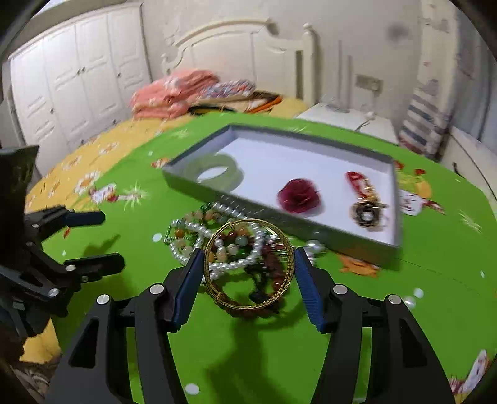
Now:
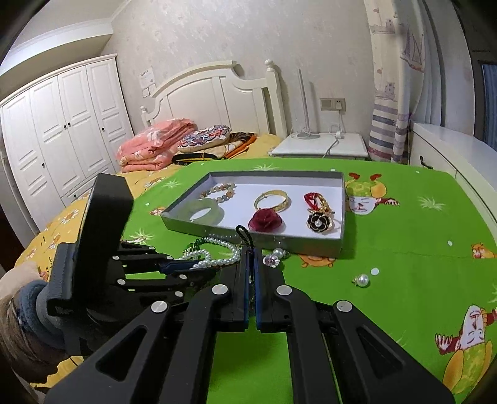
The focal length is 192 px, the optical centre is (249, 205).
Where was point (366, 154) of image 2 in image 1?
[396, 142]
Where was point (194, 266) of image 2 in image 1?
moved
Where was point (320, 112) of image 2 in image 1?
[354, 88]
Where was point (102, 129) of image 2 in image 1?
[119, 75]
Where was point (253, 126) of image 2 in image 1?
[279, 88]
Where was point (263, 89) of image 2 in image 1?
[297, 52]
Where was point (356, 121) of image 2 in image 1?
[389, 106]
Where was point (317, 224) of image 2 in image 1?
[366, 218]
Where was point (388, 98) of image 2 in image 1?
[429, 93]
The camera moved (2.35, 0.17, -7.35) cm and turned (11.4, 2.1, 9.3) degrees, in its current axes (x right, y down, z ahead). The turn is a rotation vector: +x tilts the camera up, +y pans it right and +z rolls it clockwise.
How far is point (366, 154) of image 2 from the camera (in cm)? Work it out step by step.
Match in image 1: (396, 142)
Lens distortion: too large to triangulate
Estimated depth: about 81.3 cm
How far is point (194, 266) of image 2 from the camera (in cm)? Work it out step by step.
Match in image 1: it moved, so can't triangulate
Estimated depth: about 19.7 cm
